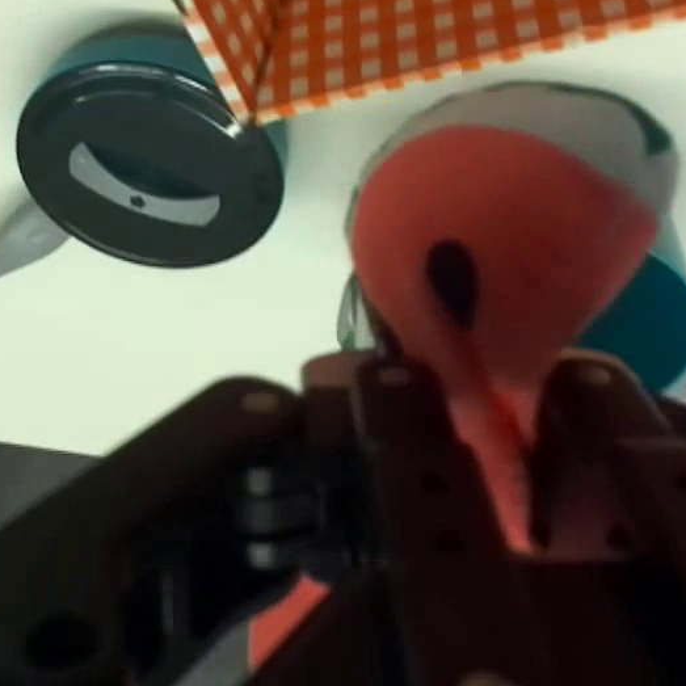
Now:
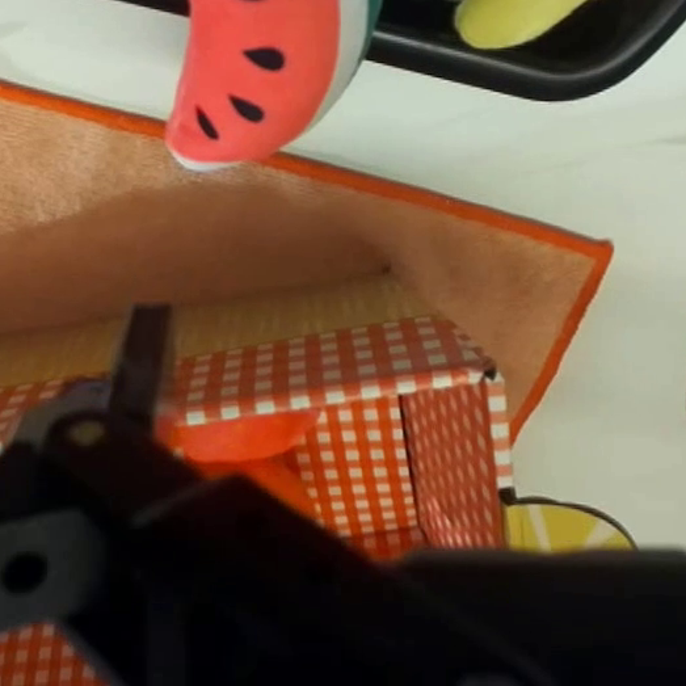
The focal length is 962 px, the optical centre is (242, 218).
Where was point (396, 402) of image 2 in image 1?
out of view
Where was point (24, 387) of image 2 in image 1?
out of view
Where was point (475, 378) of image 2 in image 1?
out of view
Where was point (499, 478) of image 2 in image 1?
out of view
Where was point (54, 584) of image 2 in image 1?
on the gripper
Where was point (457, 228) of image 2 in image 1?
out of view
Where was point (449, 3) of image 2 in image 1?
out of view
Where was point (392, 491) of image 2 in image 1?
out of view
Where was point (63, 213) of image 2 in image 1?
out of view
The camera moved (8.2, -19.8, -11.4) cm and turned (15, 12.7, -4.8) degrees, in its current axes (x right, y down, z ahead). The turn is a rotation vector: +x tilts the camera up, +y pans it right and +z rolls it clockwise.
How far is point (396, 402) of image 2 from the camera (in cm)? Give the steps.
Match in image 1: out of view, so can't triangulate
Depth by eye ≈ 39.0 cm
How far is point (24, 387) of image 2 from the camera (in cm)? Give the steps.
Match in image 1: out of view, so can't triangulate
Depth by eye ≈ 33.3 cm
